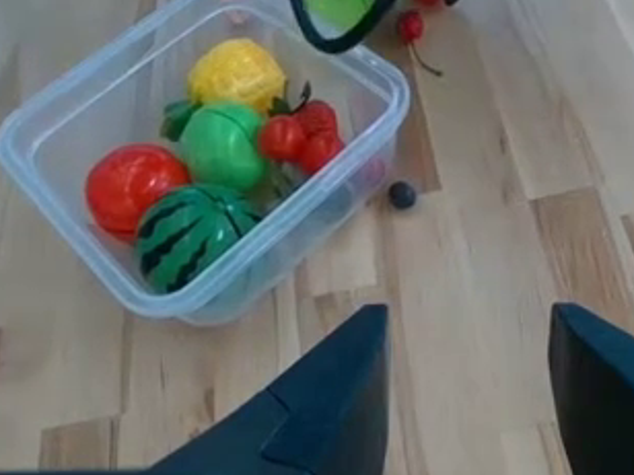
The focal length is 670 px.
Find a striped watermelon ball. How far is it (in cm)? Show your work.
Location: (202, 216)
Edge pixels: (141, 271), (233, 189)
Size in the image = √((233 - 141)² + (271 - 189)²) = 123 px
True size ≈ 6.0 cm
Distance = focal length · true size / size in the image = 670 · 6.0 / 123 = 32.7 cm
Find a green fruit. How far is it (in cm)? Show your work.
Location: (217, 144)
Edge pixels: (221, 103), (221, 184)
Size in the image = 184 - 103 = 81 px
True size ≈ 4.6 cm
Distance = focal length · true size / size in the image = 670 · 4.6 / 81 = 38.0 cm
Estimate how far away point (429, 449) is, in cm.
30.8
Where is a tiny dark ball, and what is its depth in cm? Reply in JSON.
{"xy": [404, 196], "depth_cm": 37.9}
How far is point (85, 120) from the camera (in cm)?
41.3
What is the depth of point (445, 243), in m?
0.366
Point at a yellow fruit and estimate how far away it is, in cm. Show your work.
Location: (239, 75)
Edge pixels: (194, 66), (285, 82)
Size in the image = √((285 - 194)² + (82 - 66)²) = 92 px
True size ≈ 5.5 cm
Distance = focal length · true size / size in the image = 670 · 5.5 / 92 = 40.1 cm
